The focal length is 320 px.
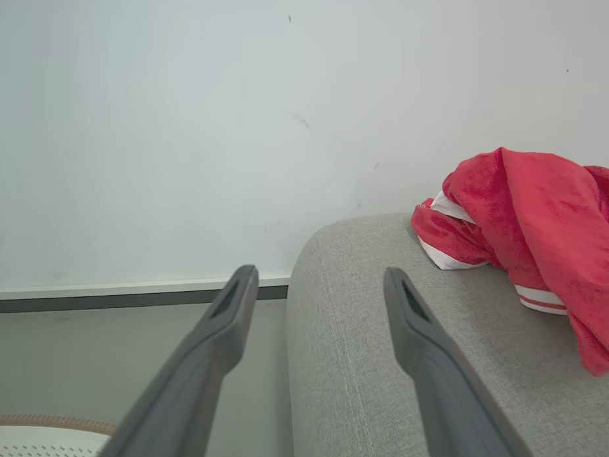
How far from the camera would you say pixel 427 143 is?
665 millimetres

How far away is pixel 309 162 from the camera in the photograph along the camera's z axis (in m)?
0.664

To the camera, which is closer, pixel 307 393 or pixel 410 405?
pixel 410 405

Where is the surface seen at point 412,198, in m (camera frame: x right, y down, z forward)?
(0.241, -0.068, 0.718)

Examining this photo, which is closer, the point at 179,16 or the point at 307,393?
the point at 307,393

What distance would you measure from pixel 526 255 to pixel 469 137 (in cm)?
50.3

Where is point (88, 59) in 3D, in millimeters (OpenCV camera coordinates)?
(-357, -278, 555)

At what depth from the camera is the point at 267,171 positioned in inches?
26.17

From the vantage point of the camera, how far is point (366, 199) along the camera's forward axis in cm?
71.2

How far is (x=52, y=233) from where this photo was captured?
2.244 ft

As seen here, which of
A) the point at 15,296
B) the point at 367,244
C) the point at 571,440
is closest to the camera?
the point at 571,440

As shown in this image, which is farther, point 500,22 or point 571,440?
point 500,22

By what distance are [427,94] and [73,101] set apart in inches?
25.10

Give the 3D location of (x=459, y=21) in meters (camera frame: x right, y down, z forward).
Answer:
(0.273, -0.366, 0.568)

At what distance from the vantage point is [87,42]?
0.544 m

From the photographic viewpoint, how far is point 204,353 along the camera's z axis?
0.071 meters

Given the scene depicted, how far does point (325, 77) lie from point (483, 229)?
437 mm

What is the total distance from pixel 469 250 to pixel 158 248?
0.641 metres

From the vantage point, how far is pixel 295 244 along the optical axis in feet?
2.446

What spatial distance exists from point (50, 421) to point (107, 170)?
43.8cm

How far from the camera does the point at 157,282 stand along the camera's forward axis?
0.758 meters

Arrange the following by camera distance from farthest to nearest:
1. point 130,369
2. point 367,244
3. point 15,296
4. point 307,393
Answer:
point 15,296 > point 130,369 > point 367,244 > point 307,393

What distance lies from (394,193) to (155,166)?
49.3 centimetres
